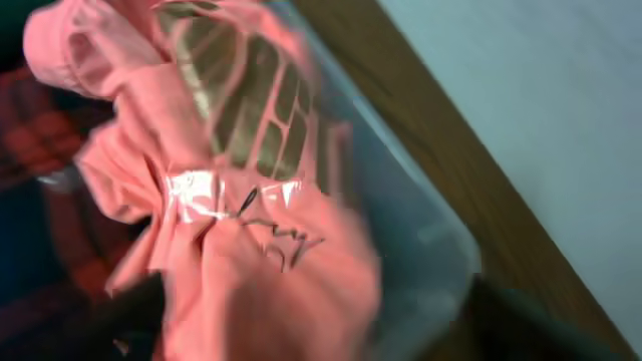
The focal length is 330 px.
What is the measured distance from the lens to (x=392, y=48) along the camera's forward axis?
1.294ft

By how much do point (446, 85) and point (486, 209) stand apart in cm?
14.4

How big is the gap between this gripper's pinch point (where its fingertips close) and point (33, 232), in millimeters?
140

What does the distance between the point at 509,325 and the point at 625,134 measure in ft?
0.881

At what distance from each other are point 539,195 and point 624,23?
0.157 meters

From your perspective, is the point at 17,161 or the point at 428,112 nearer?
the point at 17,161

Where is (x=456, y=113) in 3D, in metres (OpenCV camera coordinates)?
(0.161, -0.076, 0.375)

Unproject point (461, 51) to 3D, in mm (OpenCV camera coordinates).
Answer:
(150, -133, 337)

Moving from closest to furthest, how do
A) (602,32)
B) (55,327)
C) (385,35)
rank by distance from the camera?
(55,327), (602,32), (385,35)

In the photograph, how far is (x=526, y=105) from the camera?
29.9 cm

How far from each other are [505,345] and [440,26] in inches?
14.04

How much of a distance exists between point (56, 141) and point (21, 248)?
0.169 ft

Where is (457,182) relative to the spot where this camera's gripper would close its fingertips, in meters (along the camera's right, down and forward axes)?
(0.147, -0.032, 0.245)

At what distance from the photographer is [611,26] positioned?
9.01 inches

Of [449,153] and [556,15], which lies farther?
[449,153]

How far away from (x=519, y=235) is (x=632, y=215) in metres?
0.090

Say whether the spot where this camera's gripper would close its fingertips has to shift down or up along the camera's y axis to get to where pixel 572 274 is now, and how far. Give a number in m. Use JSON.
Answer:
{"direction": "down", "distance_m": 0.061}

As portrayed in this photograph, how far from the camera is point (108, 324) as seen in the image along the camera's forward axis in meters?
0.063

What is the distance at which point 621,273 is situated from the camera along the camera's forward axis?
0.280 m

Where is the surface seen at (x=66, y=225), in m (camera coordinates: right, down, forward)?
(-0.118, 0.022, 0.151)

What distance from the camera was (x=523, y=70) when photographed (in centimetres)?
29.1

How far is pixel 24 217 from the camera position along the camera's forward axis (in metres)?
0.148

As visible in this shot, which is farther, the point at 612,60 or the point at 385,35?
the point at 385,35

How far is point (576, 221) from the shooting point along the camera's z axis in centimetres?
29.7

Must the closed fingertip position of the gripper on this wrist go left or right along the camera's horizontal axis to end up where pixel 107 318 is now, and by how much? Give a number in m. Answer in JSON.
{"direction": "left", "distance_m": 0.042}

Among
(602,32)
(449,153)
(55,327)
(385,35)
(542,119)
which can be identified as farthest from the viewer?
(385,35)

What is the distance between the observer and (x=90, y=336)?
59mm
